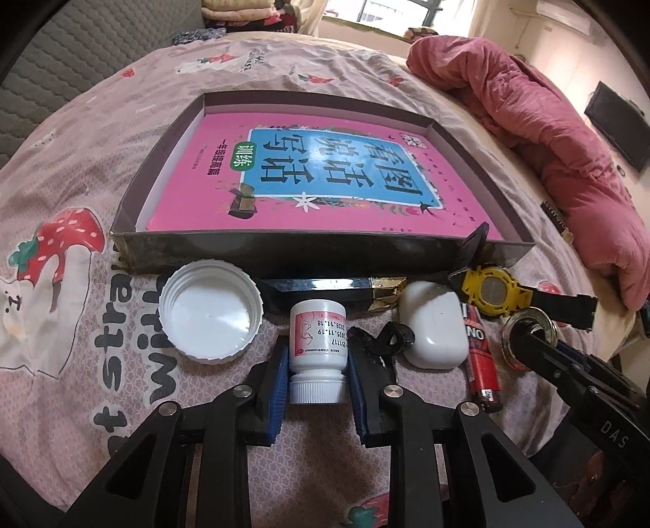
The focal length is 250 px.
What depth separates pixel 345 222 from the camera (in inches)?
6.43

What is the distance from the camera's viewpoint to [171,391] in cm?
9.3

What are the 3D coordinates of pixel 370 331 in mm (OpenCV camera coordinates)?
(28, 29, 137)

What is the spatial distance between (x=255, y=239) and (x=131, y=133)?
243 mm

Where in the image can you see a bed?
(81, 332)

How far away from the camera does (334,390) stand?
0.096 metres

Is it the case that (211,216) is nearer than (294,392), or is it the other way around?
(294,392)

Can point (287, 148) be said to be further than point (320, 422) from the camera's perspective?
Yes

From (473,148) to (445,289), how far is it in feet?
1.126

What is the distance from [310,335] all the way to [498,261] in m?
0.168

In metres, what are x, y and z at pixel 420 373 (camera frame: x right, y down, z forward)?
(0.056, 0.053, 0.126)

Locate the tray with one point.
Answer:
(134, 227)

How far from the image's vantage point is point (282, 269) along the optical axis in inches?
5.20

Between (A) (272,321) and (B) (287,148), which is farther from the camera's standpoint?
(B) (287,148)

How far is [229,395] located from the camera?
7.5 cm

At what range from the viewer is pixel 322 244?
0.399 feet

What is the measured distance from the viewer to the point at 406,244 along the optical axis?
0.131 meters

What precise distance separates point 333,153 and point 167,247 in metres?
0.167

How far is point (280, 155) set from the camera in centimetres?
19.5
